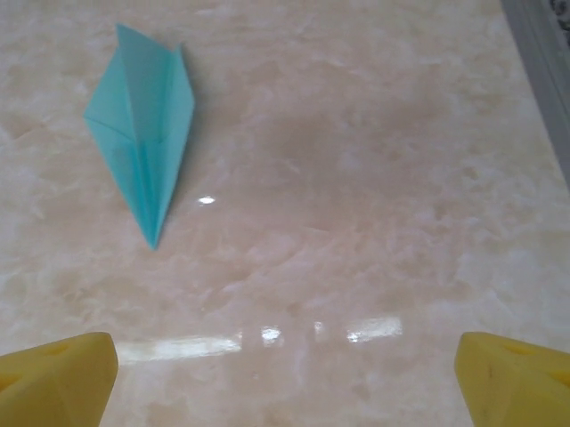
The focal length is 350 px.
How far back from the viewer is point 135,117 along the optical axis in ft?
0.973

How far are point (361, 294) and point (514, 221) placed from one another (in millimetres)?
150

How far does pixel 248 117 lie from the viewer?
33.1cm

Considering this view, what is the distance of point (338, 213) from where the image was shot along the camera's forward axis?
11.99 inches

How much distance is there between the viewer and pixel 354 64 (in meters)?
0.348

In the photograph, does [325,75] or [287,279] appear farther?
[325,75]

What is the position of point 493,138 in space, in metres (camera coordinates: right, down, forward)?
(0.194, -0.074, 0.324)

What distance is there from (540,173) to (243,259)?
0.908ft

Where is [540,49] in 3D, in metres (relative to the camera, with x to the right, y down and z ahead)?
(0.259, -0.171, 0.353)

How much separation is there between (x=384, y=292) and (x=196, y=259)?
0.158m

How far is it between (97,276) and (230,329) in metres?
0.121

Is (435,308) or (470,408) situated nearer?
(470,408)

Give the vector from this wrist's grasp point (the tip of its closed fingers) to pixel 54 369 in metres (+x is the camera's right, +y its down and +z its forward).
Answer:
(-0.048, -0.004, -0.022)

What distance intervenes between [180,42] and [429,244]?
0.313 metres

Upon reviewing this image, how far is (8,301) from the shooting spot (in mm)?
285

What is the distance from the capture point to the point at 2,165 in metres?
0.319

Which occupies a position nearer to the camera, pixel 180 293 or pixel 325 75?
pixel 180 293

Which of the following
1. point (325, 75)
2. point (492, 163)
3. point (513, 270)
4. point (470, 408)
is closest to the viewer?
point (470, 408)

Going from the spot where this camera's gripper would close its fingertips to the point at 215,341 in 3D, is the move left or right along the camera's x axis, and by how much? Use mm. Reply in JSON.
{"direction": "left", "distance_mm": 56}

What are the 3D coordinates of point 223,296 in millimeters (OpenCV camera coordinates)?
(-50, 65, 285)

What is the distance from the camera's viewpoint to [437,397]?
0.262 meters

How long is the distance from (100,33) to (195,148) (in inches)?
6.82

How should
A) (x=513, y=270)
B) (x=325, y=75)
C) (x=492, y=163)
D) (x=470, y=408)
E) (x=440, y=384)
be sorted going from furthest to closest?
(x=325, y=75)
(x=492, y=163)
(x=513, y=270)
(x=440, y=384)
(x=470, y=408)

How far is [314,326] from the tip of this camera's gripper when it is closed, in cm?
19.3

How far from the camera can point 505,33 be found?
1.173 feet

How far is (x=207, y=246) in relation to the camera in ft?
0.974

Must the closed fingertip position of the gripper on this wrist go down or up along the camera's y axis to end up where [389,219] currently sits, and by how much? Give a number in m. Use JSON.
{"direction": "up", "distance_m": 0.034}
